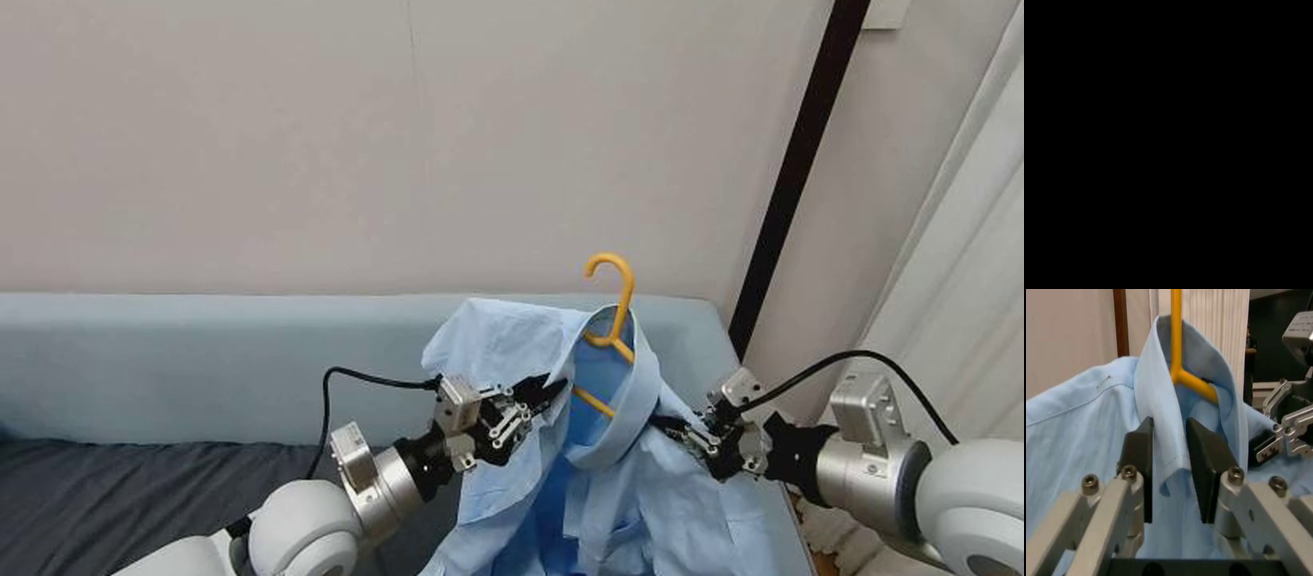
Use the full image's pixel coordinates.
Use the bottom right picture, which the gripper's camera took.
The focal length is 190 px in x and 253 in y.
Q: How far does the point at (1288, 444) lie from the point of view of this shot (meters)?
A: approx. 0.233 meters
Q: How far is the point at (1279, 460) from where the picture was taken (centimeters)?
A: approx. 25.3 centimeters
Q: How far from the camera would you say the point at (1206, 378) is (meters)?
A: approx. 0.194 meters
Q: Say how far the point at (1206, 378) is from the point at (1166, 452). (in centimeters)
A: approx. 8.8 centimeters
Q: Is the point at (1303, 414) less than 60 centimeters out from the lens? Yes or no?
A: yes
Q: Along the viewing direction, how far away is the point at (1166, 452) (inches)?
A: approx. 5.2 inches
